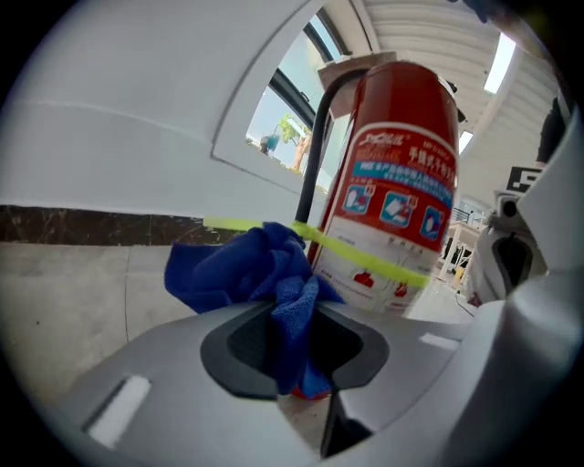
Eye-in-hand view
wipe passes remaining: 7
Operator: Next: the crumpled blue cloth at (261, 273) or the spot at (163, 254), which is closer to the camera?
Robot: Closer: the crumpled blue cloth at (261, 273)
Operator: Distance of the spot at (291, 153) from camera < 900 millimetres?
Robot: No.
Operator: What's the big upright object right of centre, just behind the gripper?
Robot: It's a red fire extinguisher with a printed label and a black hose.
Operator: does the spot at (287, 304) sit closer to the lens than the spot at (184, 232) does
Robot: Yes.
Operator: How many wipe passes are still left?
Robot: There are 7 wipe passes left.
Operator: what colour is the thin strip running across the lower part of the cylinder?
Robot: Yellow-green
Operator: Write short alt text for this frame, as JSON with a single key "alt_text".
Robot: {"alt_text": "Wrist camera view of a gripper holding a crumpled blue cloth in front of a red fire extinguisher"}
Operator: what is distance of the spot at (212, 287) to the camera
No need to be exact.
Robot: 100 millimetres.
